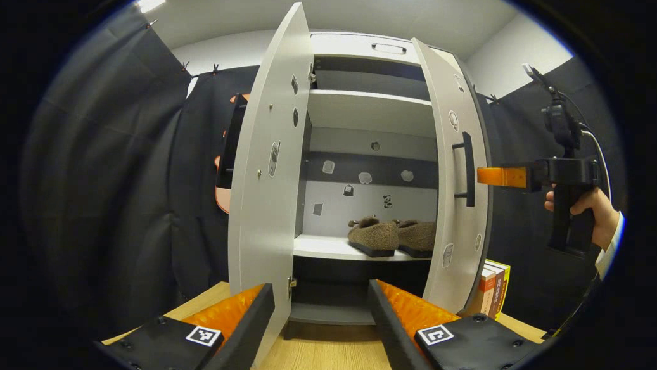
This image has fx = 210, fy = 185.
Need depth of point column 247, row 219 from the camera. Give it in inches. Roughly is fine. The camera is 8in from point column 247, row 219.
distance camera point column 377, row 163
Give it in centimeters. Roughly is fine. Looks like 76cm.
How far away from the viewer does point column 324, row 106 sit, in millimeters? It's 589mm away.
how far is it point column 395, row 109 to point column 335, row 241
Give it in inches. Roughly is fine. About 20in.
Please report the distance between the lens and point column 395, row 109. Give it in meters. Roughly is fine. Estimated at 0.57m.
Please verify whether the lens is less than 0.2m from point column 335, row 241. Nope.
